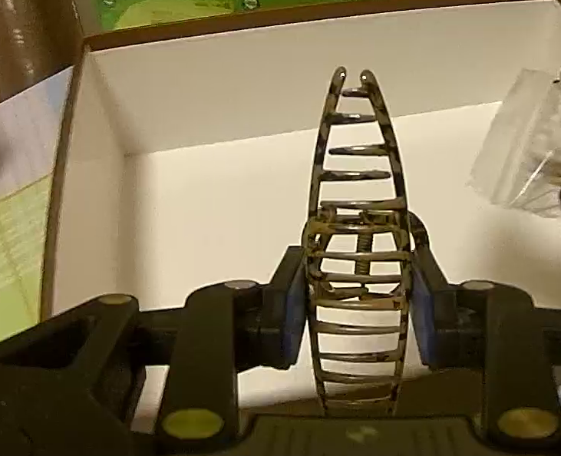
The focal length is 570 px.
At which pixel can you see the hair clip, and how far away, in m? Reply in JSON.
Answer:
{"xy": [359, 239], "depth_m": 0.142}

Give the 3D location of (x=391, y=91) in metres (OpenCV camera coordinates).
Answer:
(0.083, -0.102, 0.414)

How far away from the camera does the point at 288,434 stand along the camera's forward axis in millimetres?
65

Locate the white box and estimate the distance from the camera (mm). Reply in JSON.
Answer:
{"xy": [235, 62], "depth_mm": 373}

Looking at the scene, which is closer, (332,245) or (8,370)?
(8,370)

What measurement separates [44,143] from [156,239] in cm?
14.6

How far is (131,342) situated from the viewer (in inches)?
3.76

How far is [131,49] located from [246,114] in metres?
0.101

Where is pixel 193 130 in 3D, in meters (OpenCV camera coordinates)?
(-0.066, -0.071, 0.421)

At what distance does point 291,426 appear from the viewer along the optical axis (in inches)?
2.62

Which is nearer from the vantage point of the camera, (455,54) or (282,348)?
(282,348)

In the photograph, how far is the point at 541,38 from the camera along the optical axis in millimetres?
379

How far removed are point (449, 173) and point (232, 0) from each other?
0.218 m

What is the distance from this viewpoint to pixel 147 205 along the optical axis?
0.407m

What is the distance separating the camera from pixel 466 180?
1.313ft

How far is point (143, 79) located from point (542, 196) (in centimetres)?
28.3

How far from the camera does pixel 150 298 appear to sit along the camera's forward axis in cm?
36.5

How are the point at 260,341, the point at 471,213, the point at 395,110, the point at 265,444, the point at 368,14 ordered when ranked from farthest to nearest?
the point at 395,110 > the point at 471,213 > the point at 368,14 > the point at 260,341 > the point at 265,444

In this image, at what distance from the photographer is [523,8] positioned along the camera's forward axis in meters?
0.358
